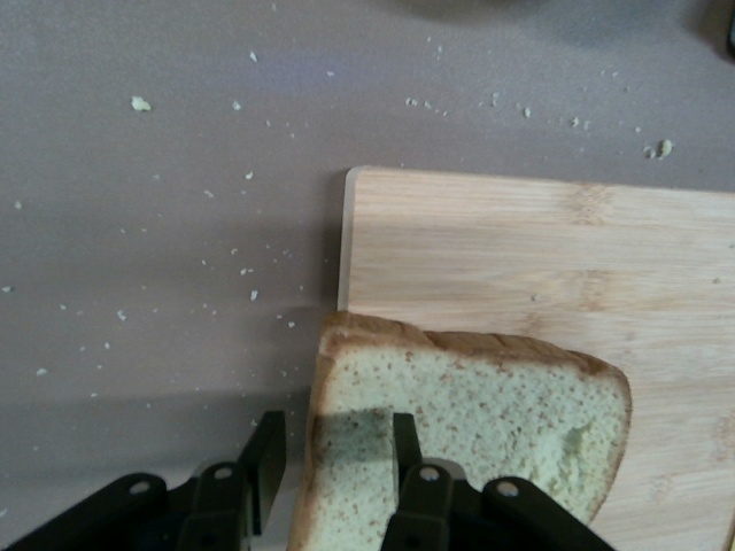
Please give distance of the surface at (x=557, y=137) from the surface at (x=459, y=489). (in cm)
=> 14.4 cm
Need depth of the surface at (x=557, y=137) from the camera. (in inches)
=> 7.3 in
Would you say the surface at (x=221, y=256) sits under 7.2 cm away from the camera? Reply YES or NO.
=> NO
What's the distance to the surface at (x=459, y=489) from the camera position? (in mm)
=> 117 mm
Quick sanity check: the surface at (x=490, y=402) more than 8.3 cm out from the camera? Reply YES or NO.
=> YES
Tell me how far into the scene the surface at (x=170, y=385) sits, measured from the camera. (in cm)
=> 17.3 cm
